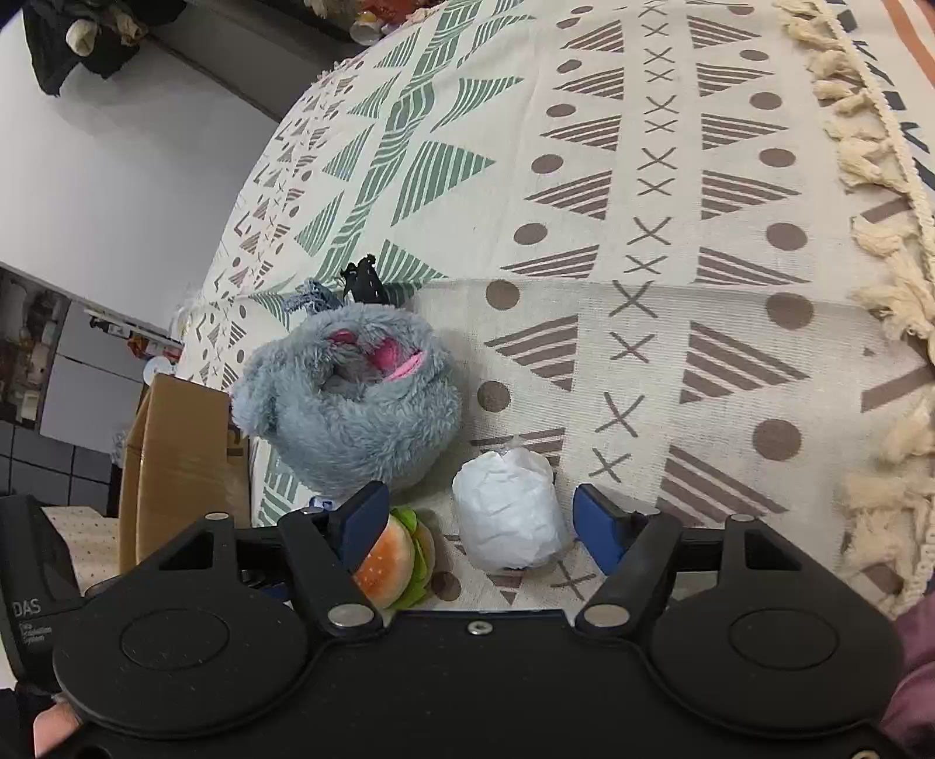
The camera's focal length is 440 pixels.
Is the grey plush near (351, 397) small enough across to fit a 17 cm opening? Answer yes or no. Yes.
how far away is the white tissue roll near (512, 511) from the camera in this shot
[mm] Approx. 148 mm.
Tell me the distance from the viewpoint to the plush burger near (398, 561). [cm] Approx. 17.0 cm.
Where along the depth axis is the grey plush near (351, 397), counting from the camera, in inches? Approx. 6.5 in.
